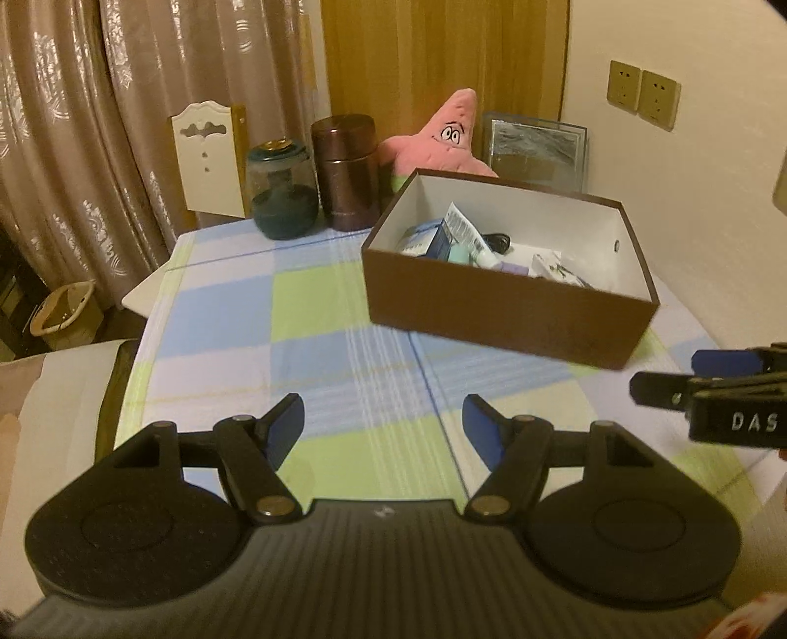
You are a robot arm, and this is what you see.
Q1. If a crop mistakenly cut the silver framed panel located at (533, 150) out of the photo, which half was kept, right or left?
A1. left

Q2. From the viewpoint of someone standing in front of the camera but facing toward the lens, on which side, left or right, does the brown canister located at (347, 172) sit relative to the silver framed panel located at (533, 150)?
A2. right

